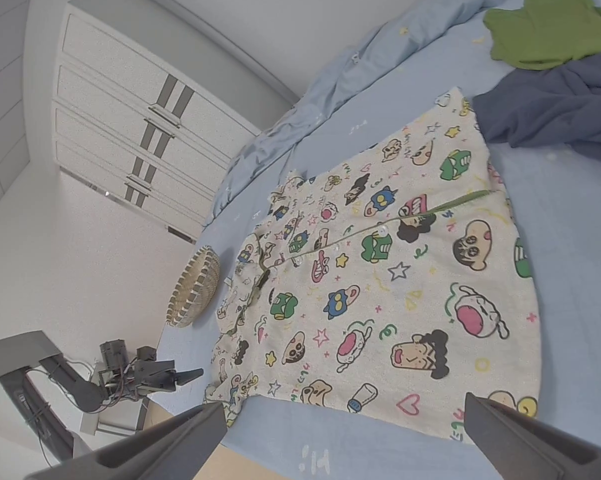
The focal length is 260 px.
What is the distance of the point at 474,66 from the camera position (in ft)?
1.195

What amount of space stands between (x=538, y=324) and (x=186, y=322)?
801 mm

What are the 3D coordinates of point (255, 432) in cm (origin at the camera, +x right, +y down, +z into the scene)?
(-7.5, 27.7, 31.6)

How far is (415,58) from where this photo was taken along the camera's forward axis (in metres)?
0.569

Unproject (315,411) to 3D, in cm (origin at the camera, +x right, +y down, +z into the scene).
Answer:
(1.3, 19.7, 25.9)

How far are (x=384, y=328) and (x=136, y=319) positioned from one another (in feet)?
10.567

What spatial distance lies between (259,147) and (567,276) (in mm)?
1125

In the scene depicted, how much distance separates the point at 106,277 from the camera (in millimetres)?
2409

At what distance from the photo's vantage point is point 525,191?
0.199 metres

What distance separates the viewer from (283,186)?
735 mm

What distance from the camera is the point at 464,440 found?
0.430ft

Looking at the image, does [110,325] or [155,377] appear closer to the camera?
[155,377]

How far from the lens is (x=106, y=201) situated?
7.310 feet

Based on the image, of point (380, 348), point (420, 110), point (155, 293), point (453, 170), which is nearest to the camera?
point (380, 348)

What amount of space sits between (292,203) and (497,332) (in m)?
0.506

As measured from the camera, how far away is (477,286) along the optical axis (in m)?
0.193

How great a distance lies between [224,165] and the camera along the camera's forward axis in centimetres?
181.6

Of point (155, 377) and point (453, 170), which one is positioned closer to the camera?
point (453, 170)

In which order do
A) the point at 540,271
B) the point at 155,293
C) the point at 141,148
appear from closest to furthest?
the point at 540,271 < the point at 141,148 < the point at 155,293

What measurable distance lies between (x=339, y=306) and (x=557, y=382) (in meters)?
0.246

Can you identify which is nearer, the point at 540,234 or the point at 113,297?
the point at 540,234

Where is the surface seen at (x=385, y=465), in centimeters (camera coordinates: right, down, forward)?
(7.0, 19.5, 16.5)

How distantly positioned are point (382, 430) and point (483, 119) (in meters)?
0.386
